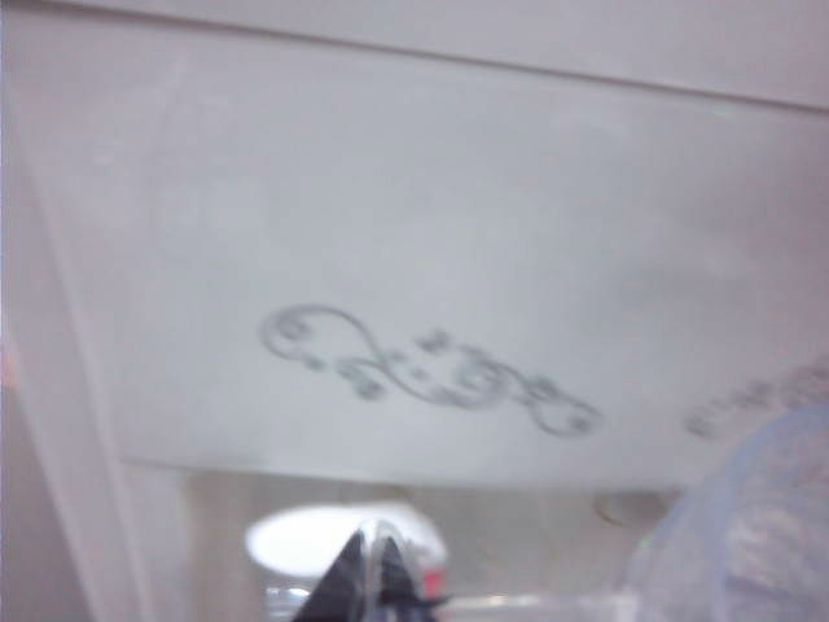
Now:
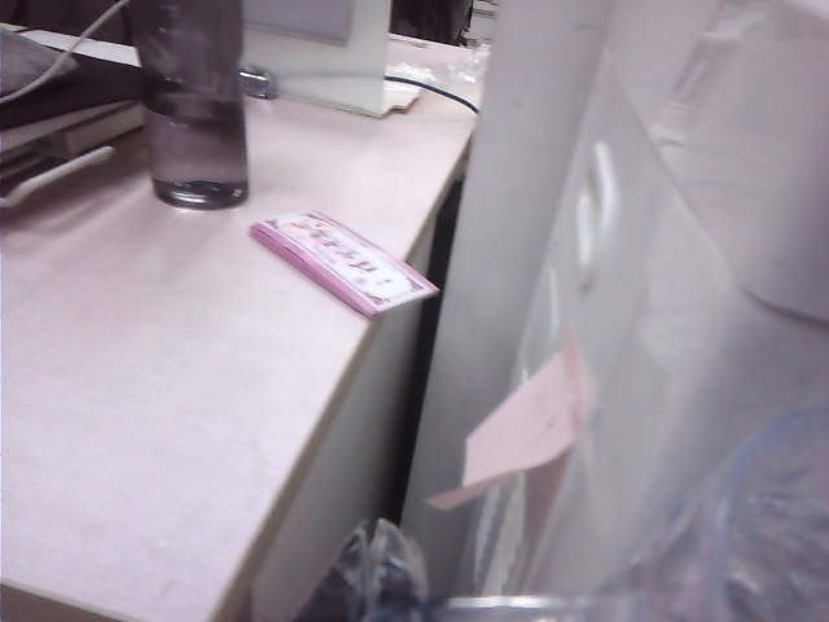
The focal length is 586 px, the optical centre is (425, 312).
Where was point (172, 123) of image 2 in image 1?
out of view
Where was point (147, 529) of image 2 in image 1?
out of view
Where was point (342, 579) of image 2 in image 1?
on the gripper
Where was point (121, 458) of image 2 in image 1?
out of view
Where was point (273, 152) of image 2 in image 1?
out of view
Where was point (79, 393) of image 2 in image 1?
out of view
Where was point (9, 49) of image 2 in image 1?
out of view
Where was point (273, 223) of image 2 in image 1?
out of view
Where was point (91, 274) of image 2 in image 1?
out of view
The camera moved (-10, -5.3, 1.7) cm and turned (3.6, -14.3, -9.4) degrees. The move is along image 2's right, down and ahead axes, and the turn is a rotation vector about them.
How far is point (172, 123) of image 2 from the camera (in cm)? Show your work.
Same point in image 1: out of view, so can't triangulate
Depth by eye ≈ 41.5 cm
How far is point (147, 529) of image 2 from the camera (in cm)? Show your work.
Same point in image 1: out of view, so can't triangulate
Depth by eye ≈ 22.4 cm
